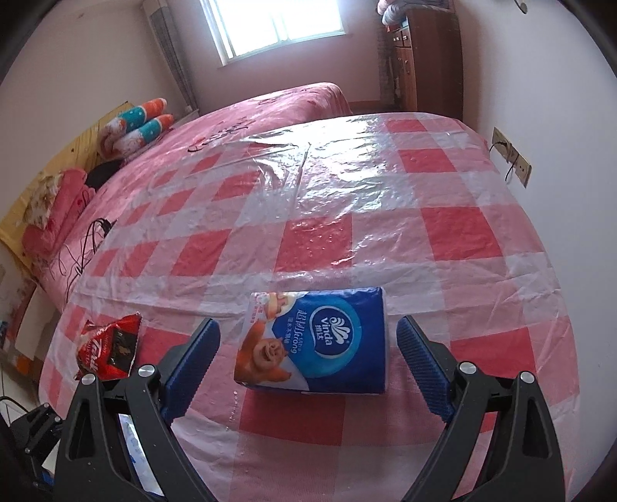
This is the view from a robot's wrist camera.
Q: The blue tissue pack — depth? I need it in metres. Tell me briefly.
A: Its depth is about 0.10 m.
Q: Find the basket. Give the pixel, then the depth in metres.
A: This photo doesn't show any basket.
